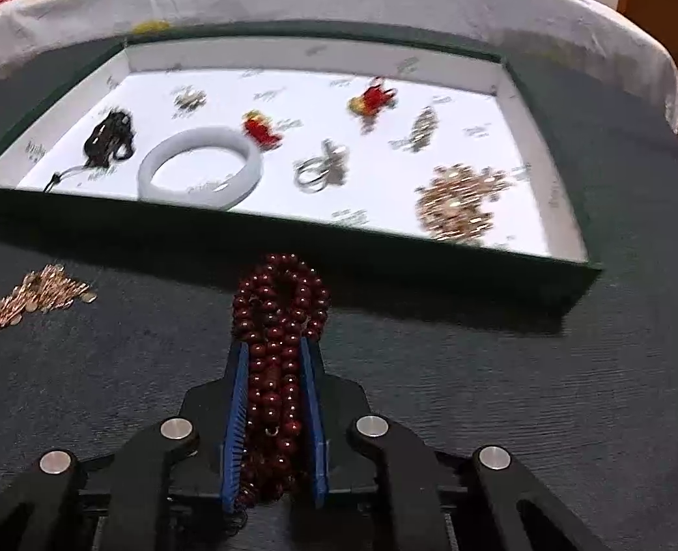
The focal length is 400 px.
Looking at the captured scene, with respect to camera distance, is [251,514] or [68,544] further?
[251,514]

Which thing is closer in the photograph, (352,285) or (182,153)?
(352,285)

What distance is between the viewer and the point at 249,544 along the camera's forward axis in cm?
10.2

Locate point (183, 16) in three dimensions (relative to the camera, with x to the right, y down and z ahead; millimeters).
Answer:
(-210, -374, 456)

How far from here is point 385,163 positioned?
21.5cm

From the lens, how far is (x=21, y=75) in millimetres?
346

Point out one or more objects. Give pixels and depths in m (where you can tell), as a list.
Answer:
- dark red bead necklace (279, 311)
- white floor (277, 188): 0.199 m
- pale bangle (201, 168)
- gold chain necklace (25, 301)

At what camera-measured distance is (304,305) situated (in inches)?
5.31

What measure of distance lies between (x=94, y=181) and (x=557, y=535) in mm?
255

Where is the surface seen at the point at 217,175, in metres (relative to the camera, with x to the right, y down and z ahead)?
(-0.065, -0.054, 0.204)

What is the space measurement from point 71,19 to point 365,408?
73.6cm

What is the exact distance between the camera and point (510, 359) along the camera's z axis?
147 mm

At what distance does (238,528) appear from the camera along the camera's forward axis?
10.5 cm

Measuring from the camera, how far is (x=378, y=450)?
7.3 centimetres

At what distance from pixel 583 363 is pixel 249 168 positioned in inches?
7.24

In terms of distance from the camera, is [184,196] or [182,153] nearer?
[184,196]

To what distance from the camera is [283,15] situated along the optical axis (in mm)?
449

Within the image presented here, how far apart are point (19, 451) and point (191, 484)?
0.11m
